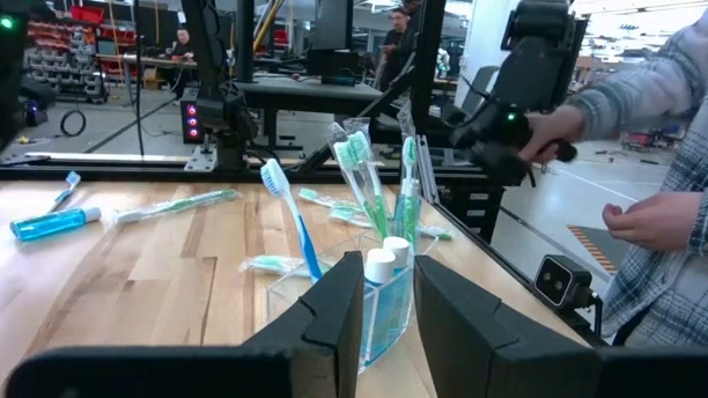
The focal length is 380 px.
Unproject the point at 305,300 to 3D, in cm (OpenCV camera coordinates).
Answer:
(-1.0, 2.0, 7.5)

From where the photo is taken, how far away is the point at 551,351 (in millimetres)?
56

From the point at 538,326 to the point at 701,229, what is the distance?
0.376m

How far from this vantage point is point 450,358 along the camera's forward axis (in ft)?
0.250

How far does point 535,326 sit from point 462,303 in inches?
0.54

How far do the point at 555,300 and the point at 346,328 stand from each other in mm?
404

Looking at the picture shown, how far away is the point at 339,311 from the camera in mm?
70

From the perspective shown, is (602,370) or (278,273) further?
(278,273)

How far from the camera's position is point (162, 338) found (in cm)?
32.8

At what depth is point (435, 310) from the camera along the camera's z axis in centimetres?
8.5

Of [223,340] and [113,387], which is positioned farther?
[223,340]

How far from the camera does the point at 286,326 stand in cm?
6.5

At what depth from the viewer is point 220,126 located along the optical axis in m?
0.646

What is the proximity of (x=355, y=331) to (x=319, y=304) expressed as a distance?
0.014m

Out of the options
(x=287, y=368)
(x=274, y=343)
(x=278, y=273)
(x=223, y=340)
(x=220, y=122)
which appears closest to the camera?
(x=287, y=368)

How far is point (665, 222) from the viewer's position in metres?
0.344

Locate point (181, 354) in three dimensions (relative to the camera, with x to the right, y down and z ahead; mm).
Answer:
(-17, 15, 36)

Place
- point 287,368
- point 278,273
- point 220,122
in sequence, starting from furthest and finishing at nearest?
1. point 220,122
2. point 278,273
3. point 287,368

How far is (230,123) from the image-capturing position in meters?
0.671

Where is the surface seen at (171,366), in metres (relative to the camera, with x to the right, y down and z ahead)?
(-0.018, 0.016, 0.036)

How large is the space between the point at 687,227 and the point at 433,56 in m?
0.509
